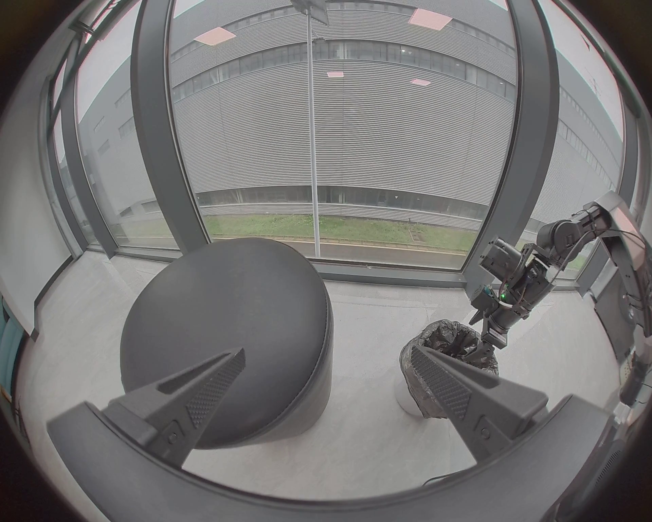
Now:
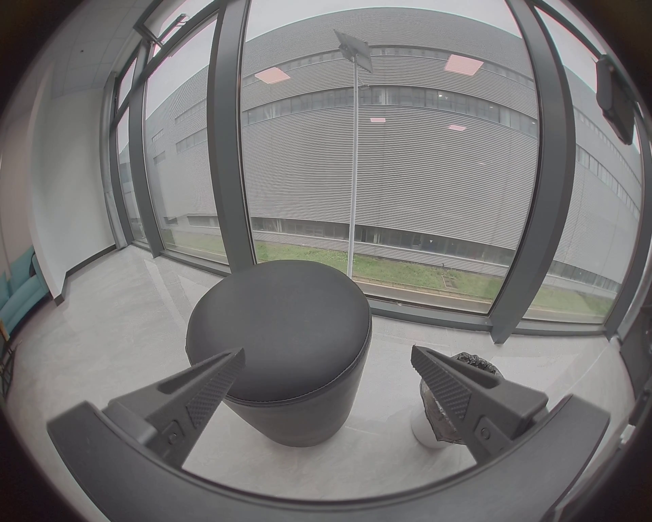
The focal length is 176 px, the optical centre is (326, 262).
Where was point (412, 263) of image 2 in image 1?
[379, 222]
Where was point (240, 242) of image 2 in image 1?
[187, 224]
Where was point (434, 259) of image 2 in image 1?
[400, 215]
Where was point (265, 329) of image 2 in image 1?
[192, 347]
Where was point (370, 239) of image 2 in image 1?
[335, 199]
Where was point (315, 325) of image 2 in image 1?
[253, 333]
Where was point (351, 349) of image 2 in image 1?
[304, 363]
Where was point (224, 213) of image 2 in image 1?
[164, 198]
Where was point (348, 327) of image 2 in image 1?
[297, 332]
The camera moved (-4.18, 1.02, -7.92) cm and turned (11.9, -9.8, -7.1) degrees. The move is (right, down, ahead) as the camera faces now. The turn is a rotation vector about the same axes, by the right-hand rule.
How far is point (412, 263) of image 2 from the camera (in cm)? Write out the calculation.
In image 1: (379, 222)
Lens distortion: small
Corrected for the turn = (379, 222) rotated by (-11.9, 9.8, 7.1) degrees = (415, 267)
Shift in y = 267 − 263 = 4 px, too small to triangulate
Depth ≈ 75.4 cm
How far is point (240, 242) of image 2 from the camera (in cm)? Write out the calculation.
In image 1: (187, 224)
Lens distortion: too large to triangulate
Depth ≈ 90.8 cm
